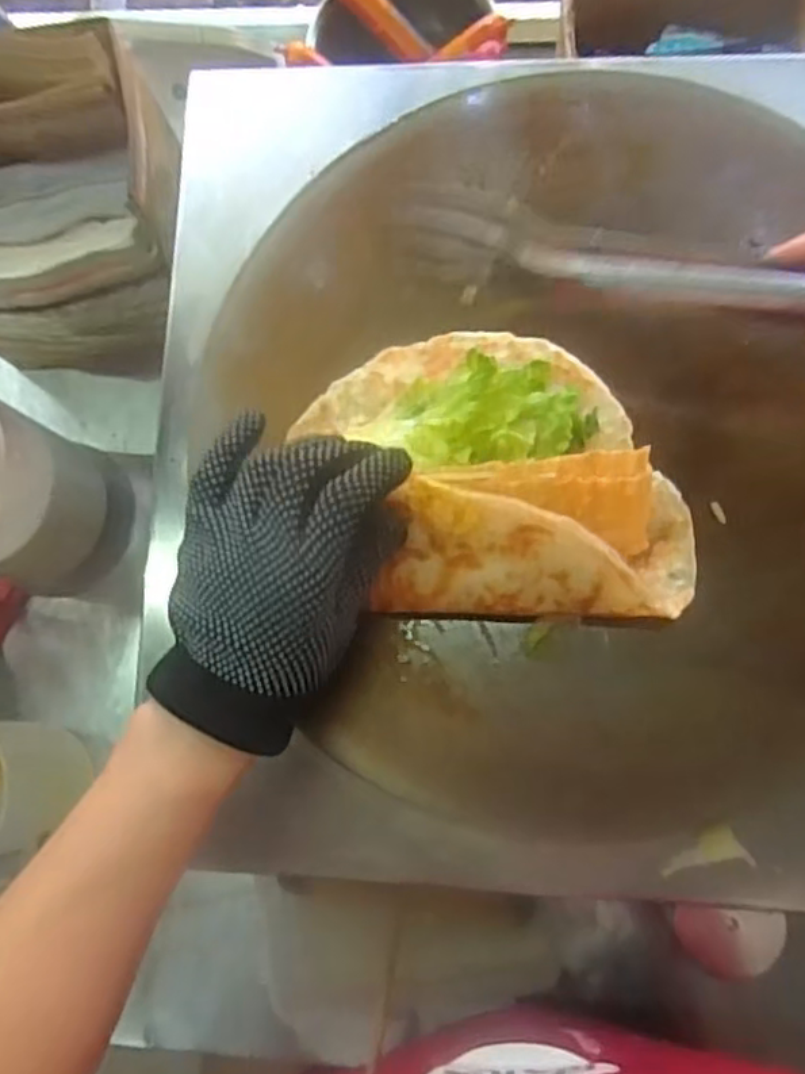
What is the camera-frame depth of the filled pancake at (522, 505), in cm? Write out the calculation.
Edge pixels: (289, 432), (692, 599)
True span across the view ≈ 20.3 cm
Span in pixels = √((692 − 289)² + (599 − 432)²) = 436 px
Focal length ≈ 840 px
Distance from the camera = focal length × true span / span in pixels = 840 × 20.3 / 436 = 39.1 cm
